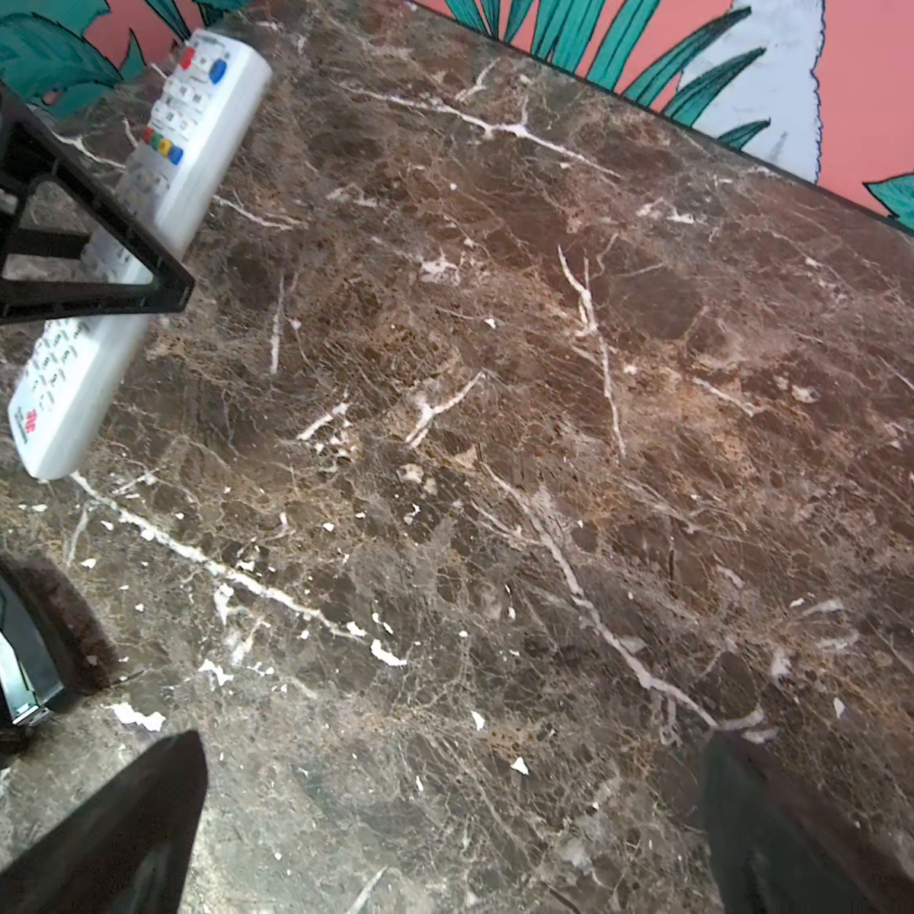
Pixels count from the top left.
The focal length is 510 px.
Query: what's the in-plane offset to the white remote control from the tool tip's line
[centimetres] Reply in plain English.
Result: 8.6 centimetres to the left and 12.0 centimetres up to line up with the white remote control.
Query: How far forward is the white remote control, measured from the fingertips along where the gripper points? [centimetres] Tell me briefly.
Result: 17.2 centimetres or so.
